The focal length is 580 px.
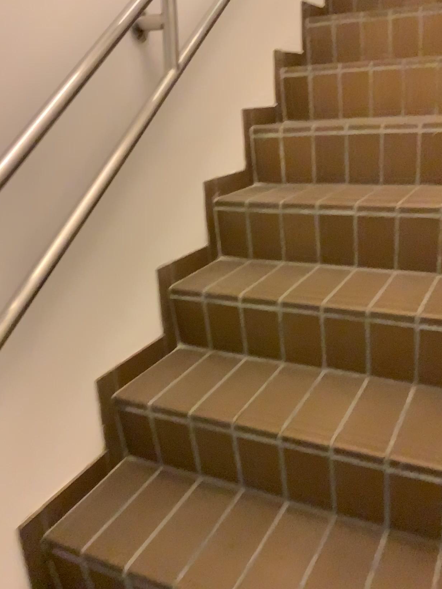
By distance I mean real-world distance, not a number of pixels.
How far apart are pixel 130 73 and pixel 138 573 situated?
105cm

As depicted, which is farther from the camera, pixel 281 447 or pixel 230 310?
pixel 230 310

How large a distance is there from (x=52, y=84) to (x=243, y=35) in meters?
0.90

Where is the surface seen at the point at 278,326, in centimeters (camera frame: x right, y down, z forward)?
(14, 8, 143)

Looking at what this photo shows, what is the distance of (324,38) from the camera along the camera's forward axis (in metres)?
2.24

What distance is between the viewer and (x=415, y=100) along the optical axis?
6.11 feet

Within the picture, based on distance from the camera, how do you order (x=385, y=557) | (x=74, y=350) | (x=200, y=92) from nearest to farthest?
(x=385, y=557)
(x=74, y=350)
(x=200, y=92)

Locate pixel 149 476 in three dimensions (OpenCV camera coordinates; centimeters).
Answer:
(-16, 42, 133)

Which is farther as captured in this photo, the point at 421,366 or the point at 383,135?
the point at 383,135

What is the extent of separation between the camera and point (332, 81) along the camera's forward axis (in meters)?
2.06

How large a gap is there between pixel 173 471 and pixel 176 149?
0.81 meters

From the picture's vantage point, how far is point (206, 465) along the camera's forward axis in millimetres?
1305

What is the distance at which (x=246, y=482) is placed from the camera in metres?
1.26

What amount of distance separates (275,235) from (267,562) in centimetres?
89

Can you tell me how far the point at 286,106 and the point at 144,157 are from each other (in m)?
0.88

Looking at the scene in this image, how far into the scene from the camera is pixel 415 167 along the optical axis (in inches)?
65.1

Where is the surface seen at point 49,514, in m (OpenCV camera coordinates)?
(-0.36, 0.46, 1.22)

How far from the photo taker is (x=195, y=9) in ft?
5.03

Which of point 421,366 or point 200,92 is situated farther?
point 200,92

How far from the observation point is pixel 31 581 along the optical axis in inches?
46.9

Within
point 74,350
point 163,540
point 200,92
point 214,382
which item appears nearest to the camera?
point 163,540

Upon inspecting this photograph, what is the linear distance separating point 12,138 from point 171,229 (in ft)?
1.86

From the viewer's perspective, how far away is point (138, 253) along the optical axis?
1.42 metres
